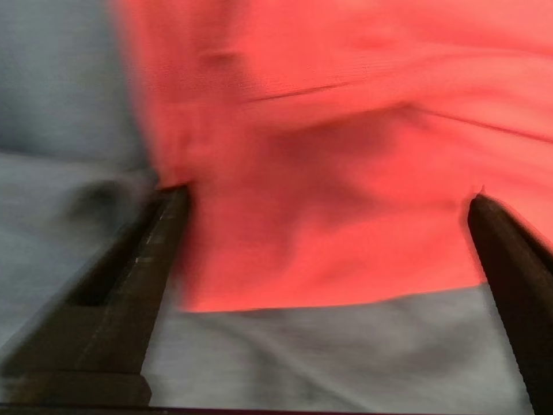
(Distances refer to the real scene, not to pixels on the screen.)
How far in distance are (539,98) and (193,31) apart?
0.131 meters

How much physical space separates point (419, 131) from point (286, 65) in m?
0.054

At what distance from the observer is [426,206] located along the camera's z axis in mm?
137

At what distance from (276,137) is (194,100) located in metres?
0.028

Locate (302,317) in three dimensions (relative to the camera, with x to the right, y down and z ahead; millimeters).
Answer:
(10, 41, 137)

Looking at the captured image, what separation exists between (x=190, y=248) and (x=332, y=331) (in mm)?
61

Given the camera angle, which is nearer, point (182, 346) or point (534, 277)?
point (534, 277)

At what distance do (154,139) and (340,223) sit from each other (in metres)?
0.066

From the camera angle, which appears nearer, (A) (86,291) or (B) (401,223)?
(A) (86,291)

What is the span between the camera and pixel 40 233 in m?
0.114

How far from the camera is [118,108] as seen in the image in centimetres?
11.4

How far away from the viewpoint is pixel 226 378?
5.36 inches

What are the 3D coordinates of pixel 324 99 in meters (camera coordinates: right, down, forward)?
(0.016, -0.035, 0.121)

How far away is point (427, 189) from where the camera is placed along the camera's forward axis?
137 millimetres

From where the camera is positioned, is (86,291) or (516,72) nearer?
(86,291)

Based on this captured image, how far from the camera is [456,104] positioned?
0.432ft

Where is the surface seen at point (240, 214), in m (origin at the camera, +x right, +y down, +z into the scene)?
(-0.012, 0.002, 0.126)

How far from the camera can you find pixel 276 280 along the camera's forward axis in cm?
12.9

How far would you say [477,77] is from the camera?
0.427 feet

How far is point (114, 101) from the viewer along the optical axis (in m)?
0.114

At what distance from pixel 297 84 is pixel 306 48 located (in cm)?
1.1
